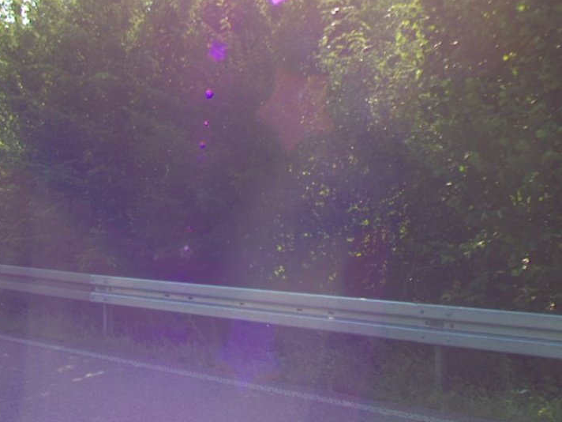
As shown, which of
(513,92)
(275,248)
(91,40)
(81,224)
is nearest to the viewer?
(513,92)

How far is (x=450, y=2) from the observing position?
6946 mm

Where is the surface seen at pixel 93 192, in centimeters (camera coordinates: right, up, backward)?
(-248, 23, -1012)

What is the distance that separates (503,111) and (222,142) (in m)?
3.40

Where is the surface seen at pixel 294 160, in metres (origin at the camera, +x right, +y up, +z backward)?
(0.15, 0.64, -10.33)

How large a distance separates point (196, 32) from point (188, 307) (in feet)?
10.6

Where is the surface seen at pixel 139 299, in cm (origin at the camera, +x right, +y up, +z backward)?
(-152, -91, -831)

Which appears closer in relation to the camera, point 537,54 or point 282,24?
point 537,54

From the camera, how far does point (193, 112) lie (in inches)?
394

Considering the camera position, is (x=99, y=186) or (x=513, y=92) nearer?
(x=513, y=92)

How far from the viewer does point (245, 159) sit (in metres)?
10.9

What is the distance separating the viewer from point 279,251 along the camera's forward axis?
459 inches

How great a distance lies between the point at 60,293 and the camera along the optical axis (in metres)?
9.07

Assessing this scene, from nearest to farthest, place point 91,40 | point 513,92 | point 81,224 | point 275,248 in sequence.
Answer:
point 513,92 → point 91,40 → point 81,224 → point 275,248

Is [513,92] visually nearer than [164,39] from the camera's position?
Yes

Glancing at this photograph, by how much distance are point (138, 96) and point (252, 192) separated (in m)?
2.08

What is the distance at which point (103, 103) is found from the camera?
10223 mm

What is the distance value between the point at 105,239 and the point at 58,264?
4.40ft

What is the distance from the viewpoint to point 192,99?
9.83 metres

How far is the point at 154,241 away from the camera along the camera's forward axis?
1088cm

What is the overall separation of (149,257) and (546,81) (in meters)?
5.19

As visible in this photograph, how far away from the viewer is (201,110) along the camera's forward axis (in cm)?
996

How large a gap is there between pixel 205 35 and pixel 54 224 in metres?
3.16
